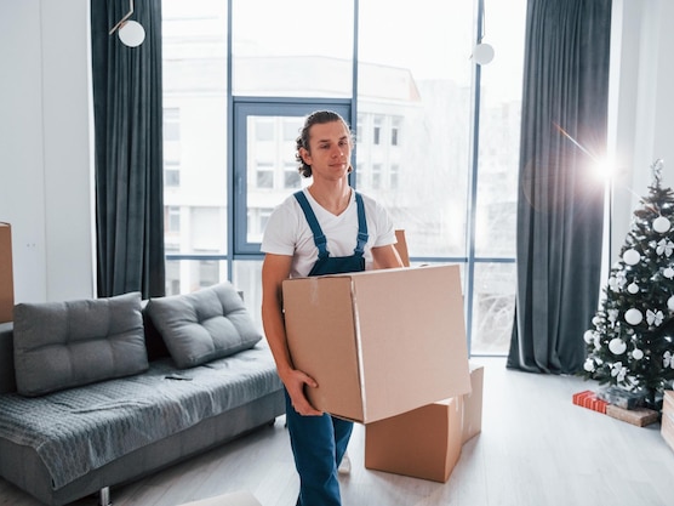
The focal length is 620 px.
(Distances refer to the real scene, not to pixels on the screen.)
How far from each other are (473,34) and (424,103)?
645mm

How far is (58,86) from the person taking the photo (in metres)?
4.50

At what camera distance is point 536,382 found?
454 cm

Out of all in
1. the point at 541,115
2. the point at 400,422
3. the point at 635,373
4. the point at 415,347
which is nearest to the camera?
the point at 415,347

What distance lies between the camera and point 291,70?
4948mm

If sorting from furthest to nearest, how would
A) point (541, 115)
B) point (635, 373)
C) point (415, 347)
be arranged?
point (541, 115)
point (635, 373)
point (415, 347)

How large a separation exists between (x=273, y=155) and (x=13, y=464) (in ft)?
10.1

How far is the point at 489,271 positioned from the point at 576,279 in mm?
690

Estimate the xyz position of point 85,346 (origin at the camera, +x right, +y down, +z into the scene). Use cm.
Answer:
(-126, 47, 305)

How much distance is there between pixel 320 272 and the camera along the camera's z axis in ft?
5.98

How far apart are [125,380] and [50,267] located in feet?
6.20

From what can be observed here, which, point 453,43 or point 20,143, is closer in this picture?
point 20,143

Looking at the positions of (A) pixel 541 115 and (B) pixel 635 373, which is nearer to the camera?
(B) pixel 635 373

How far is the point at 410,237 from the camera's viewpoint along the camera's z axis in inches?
202

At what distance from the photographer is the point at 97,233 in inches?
188

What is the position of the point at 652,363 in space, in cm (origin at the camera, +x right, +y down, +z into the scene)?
(189, 66, 371)

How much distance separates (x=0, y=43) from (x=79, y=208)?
1.26 metres

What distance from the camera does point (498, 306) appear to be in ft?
16.9

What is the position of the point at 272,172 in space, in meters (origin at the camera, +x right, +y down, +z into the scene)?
(-0.53, -0.65, 5.02)

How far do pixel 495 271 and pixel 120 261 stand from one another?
3005 mm

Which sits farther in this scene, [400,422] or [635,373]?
[635,373]

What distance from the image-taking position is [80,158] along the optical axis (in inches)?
182

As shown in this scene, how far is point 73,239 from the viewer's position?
4645mm
